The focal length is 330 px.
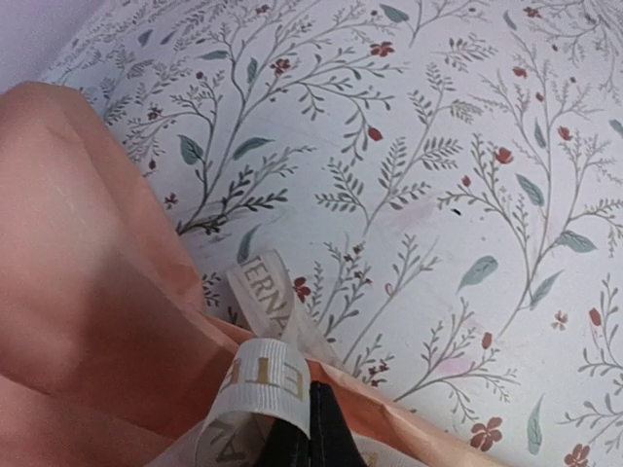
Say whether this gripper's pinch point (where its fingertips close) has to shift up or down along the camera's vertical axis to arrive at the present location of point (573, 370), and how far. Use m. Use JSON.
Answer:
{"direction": "down", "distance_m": 0.022}

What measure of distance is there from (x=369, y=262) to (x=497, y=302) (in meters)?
0.07

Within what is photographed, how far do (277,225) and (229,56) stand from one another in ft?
0.51

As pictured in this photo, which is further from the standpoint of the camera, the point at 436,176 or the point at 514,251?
the point at 436,176

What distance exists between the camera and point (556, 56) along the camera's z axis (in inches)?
7.43

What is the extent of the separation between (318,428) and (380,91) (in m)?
0.20

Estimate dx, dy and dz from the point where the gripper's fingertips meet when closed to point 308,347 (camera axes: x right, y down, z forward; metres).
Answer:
(-0.001, 0.003, 0.054)

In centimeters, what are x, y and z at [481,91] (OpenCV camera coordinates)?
(11.5, -9.1, 18.8)

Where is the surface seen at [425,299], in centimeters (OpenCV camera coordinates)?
(5.8, 3.5, 15.4)

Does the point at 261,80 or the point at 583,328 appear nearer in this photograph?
the point at 583,328

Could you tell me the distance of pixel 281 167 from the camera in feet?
0.63

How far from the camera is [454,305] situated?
0.15 m

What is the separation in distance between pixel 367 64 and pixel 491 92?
0.09 meters

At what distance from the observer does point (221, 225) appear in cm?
18.8

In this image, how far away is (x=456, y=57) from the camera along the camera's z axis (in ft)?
0.66

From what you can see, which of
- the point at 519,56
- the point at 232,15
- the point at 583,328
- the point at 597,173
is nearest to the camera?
the point at 583,328

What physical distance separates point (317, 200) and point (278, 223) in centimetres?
2.5

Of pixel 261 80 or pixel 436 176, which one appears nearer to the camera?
pixel 436 176

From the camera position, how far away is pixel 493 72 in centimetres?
19.2

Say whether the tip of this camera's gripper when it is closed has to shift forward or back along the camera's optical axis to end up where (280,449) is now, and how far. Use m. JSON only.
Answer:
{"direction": "back", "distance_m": 0.034}

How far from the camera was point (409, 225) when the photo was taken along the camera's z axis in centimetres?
16.8

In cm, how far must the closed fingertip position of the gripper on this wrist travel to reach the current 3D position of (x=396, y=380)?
6.8

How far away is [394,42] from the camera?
0.704ft

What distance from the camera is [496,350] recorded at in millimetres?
138

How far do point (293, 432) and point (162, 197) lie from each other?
179 mm

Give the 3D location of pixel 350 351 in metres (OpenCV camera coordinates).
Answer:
(0.020, 0.059, 0.152)

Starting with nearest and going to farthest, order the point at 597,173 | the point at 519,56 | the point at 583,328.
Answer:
the point at 583,328
the point at 597,173
the point at 519,56
